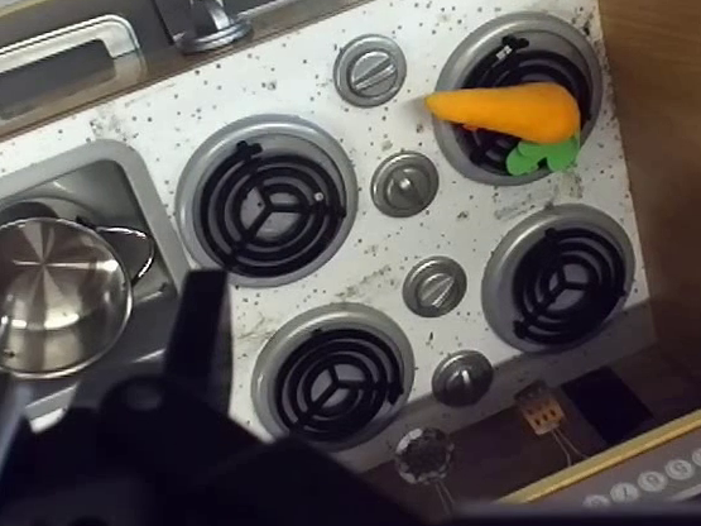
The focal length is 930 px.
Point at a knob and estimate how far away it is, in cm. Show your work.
Pixel: (408, 176)
Edges: (371, 184), (437, 184)
Size in pixels = 437 - 371 = 66 px
True size ≈ 5.1 cm
Depth = focal length × true size / size in pixels = 930 × 5.1 / 66 = 71.9 cm
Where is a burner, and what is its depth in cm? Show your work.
Pixel: (560, 275)
Edges: (485, 278), (633, 278)
Size in pixels = 633 - 485 = 148 px
True size ≈ 12.2 cm
Depth = focal length × true size / size in pixels = 930 × 12.2 / 148 = 76.7 cm
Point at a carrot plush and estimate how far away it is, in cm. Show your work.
Pixel: (532, 110)
Edges: (432, 113), (580, 113)
Size in pixels = 580 - 432 = 148 px
True size ≈ 10.3 cm
Depth = focal length × true size / size in pixels = 930 × 10.3 / 148 = 64.7 cm
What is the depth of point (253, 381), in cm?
72.2
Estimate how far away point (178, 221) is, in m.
0.665
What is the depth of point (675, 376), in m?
0.772
